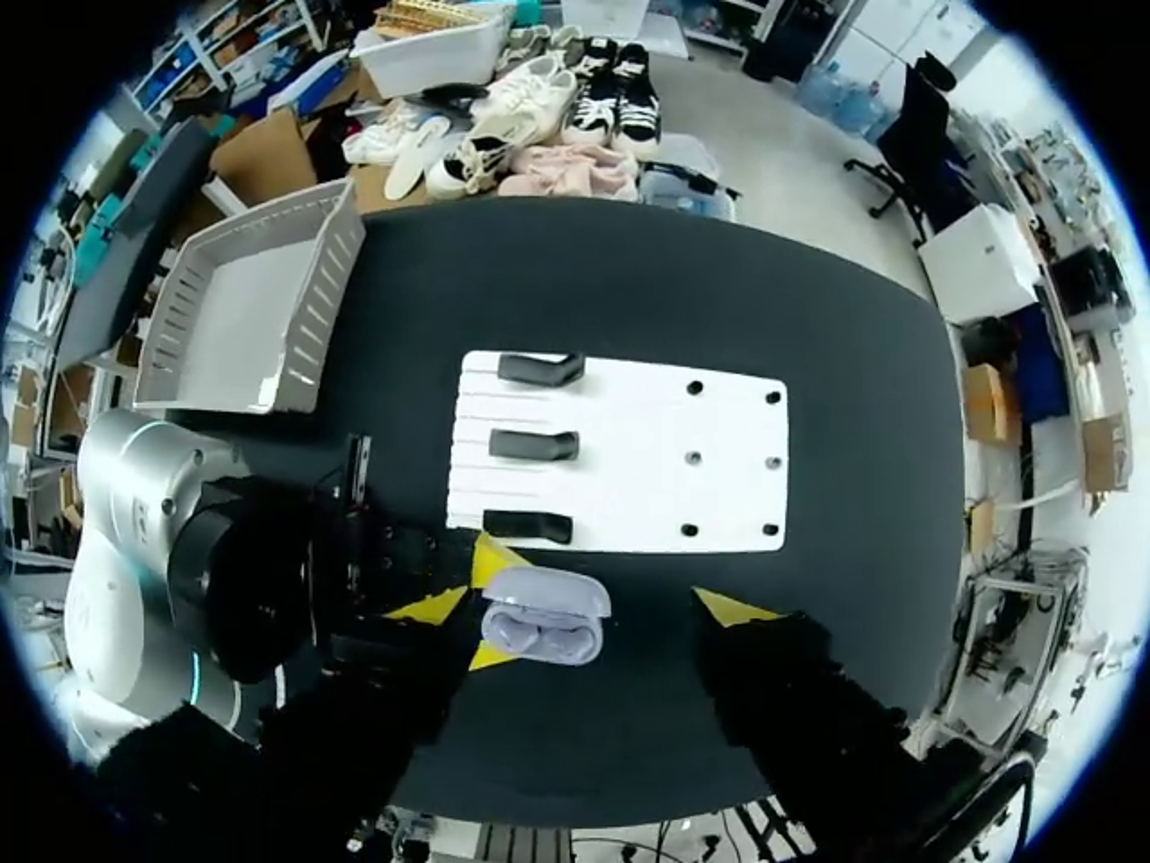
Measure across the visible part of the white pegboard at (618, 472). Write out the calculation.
Physical size ≈ 16.0 cm
Edges: (614, 551), (626, 361)
Apparent size = sqrt((626 - 614)^2 + (551 - 361)^2) = 190 px
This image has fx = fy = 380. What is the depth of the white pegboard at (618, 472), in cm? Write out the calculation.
Distance = focal length * physical size / apparent size = 380 * 16.0 / 190 = 32.0 cm
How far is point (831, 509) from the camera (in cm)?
32.5
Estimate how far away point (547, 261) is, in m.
0.332
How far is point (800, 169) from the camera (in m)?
1.289
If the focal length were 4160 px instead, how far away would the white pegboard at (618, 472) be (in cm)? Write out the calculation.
Distance = focal length * physical size / apparent size = 4160 * 16.0 / 190 = 350.3 cm
